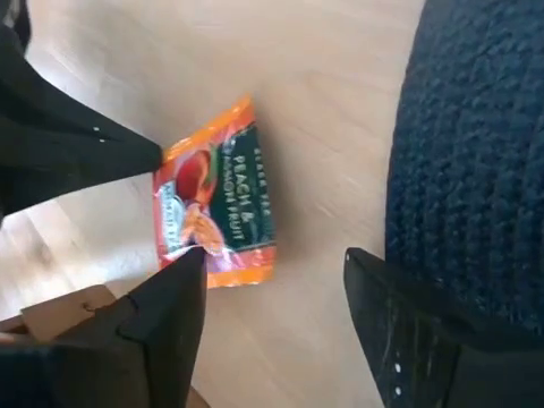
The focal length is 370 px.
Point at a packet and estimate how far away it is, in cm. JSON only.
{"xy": [212, 213], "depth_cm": 14.5}
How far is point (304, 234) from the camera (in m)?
0.129
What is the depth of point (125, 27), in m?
0.183
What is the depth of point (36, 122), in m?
0.150
